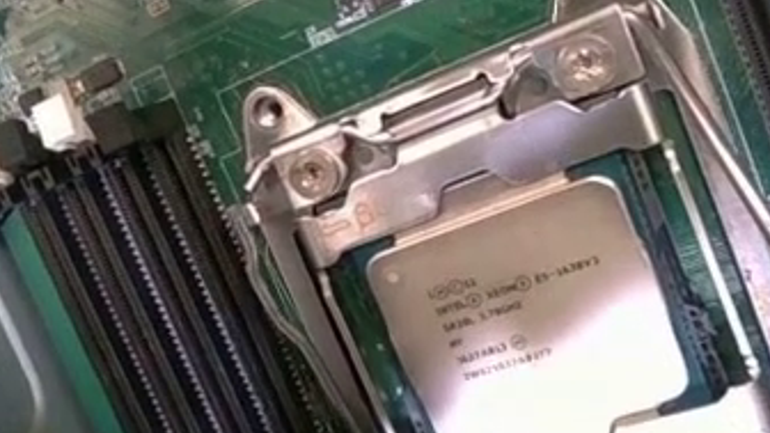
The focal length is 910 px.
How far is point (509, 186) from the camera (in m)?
0.143
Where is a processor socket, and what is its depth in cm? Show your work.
Location: (530, 292)
Opposite edges: (408, 379), (656, 282)
Size in the image = √((656 − 408)² + (379 − 282)²) = 266 px
True size ≈ 4.3 cm
Depth = focal length × true size ÷ size in the image = 910 × 4.3 ÷ 266 = 14.7 cm
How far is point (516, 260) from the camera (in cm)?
14.5
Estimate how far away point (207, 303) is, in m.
0.171
